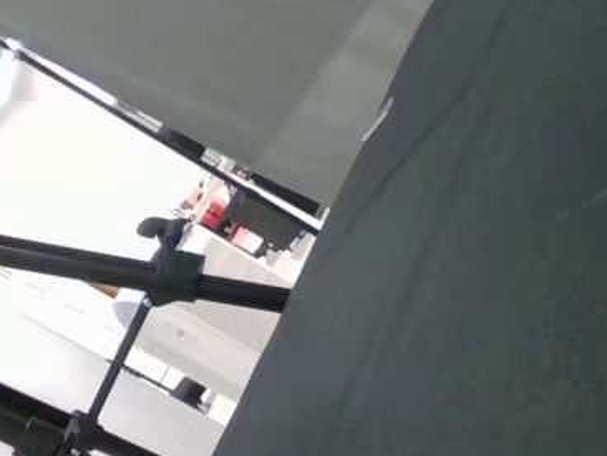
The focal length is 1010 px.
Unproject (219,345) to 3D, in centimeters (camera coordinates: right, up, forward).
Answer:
(-22.3, -31.4, 268.9)

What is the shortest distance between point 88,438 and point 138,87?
1582 mm

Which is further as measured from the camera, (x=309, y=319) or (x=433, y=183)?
(x=309, y=319)

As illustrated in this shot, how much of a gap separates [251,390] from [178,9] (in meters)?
1.569

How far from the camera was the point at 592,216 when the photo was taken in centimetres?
26.8

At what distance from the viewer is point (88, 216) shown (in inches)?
274.14

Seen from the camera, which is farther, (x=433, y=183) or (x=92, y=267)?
(x=92, y=267)

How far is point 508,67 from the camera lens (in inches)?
18.21

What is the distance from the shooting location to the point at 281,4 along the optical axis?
198.7 centimetres

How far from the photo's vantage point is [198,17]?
2078mm

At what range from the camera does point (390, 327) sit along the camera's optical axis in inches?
15.58

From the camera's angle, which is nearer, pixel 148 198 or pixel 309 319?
pixel 309 319

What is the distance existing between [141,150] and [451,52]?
6707 millimetres

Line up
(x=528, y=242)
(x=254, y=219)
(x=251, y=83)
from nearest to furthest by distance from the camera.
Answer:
(x=528, y=242) < (x=251, y=83) < (x=254, y=219)

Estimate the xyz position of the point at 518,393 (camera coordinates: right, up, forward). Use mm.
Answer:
(53, -41, 247)

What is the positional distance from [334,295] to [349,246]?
5.2cm

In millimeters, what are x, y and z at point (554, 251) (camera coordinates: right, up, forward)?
(69, -6, 278)

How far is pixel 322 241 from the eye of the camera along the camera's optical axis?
69.4 cm

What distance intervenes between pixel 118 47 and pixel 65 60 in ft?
0.554

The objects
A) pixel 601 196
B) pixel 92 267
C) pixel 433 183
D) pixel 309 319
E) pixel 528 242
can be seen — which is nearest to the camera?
pixel 601 196

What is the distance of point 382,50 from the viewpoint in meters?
2.017

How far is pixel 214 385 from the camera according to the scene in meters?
2.766

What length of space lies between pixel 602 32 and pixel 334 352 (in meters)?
0.189
